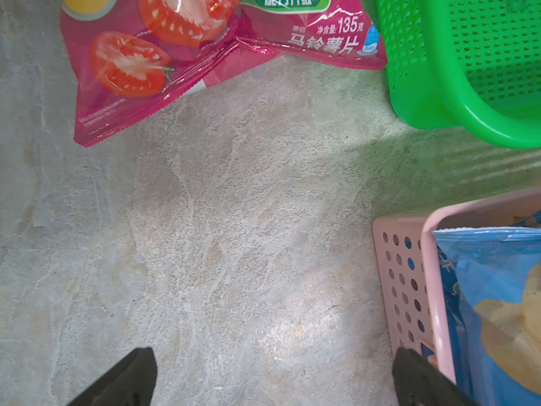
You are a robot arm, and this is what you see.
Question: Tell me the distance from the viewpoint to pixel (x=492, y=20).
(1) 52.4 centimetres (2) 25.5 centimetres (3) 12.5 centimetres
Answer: 2

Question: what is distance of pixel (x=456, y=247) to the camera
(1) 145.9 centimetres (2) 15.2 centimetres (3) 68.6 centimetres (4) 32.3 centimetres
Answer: 2

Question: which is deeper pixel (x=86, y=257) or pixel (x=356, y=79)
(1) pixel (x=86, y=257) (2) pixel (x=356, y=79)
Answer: 2

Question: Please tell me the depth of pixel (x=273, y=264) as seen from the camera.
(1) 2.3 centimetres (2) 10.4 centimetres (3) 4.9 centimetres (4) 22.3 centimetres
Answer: 4

